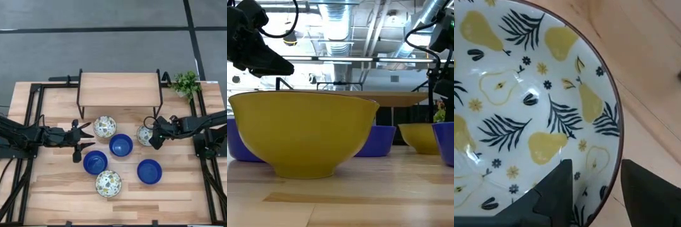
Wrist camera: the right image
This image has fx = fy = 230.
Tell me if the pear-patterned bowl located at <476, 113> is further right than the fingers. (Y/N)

N.

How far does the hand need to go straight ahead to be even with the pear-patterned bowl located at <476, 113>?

Approx. 0.031 m.

